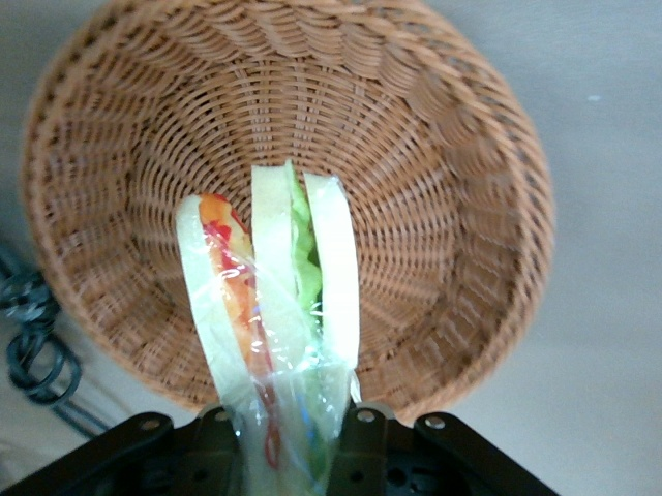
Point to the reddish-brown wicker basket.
434,155

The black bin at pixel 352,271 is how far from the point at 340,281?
I don't see the black bin anywhere in the frame.

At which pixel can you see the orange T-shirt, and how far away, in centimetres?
The camera can't see the orange T-shirt from here.

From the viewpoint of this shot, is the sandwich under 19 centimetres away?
yes

